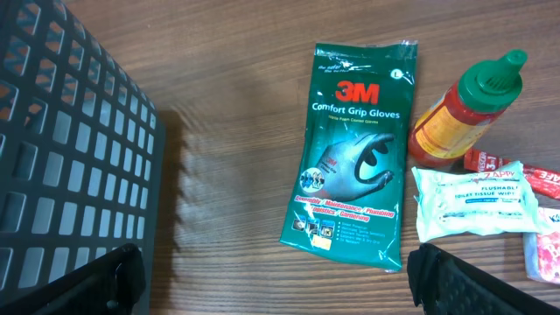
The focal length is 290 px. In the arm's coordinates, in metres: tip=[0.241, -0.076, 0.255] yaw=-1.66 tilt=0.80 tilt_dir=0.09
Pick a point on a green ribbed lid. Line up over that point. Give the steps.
Green ribbed lid: at (491, 83)
Going straight down, the gripper lands at: (318, 257)
Gap right in the image ≈ 0.141 m
Gap up in the image ≈ 0.123 m
Image right, in the arm's axes = (cos(yaw), sin(yaw)) = (cos(-1.66), sin(-1.66)) = (-0.089, -0.996)
Image up, in the arm's axes = (-sin(yaw), cos(yaw)) = (0.996, -0.089)
Move = gap right × image right + gap up × image up = 0.141 × (-0.089, -0.996) + 0.123 × (0.996, -0.089) = (0.110, -0.151) m
Target = tip + move = (0.241, -0.076) + (0.110, -0.151) = (0.351, -0.227) m
Distance to move = √(0.110² + (-0.151)²) = 0.187 m
Lined up before moving (within 0.02 m)? 0.187 ≥ 0.02, so no
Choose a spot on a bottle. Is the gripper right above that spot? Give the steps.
Bottle: at (453, 123)
Going straight down, the gripper lands at: (318, 257)
Gap right in the image ≈ 0.130 m
Gap up in the image ≈ 0.114 m
Image right, in the arm's axes = (cos(yaw), sin(yaw)) = (cos(-1.66), sin(-1.66)) = (-0.089, -0.996)
Image up, in the arm's axes = (-sin(yaw), cos(yaw)) = (0.996, -0.089)
Move = gap right × image right + gap up × image up = 0.130 × (-0.089, -0.996) + 0.114 × (0.996, -0.089) = (0.102, -0.140) m
Target = tip + move = (0.241, -0.076) + (0.102, -0.140) = (0.343, -0.216) m
Distance to move = √(0.102² + (-0.140)²) = 0.173 m
Lined up (within 0.02 m)? 0.173 ≥ 0.02, so no
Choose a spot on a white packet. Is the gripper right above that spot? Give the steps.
White packet: at (483, 204)
Going straight down, the gripper lands at: (318, 257)
Gap right in the image ≈ 0.176 m
Gap up in the image ≈ 0.053 m
Image right, in the arm's axes = (cos(yaw), sin(yaw)) = (cos(-1.66), sin(-1.66)) = (-0.089, -0.996)
Image up, in the arm's axes = (-sin(yaw), cos(yaw)) = (0.996, -0.089)
Move = gap right × image right + gap up × image up = 0.176 × (-0.089, -0.996) + 0.053 × (0.996, -0.089) = (0.037, -0.180) m
Target = tip + move = (0.241, -0.076) + (0.037, -0.180) = (0.278, -0.256) m
Distance to move = √(0.037² + (-0.180)²) = 0.184 m
Lined up (within 0.02 m)? 0.184 ≥ 0.02, so no
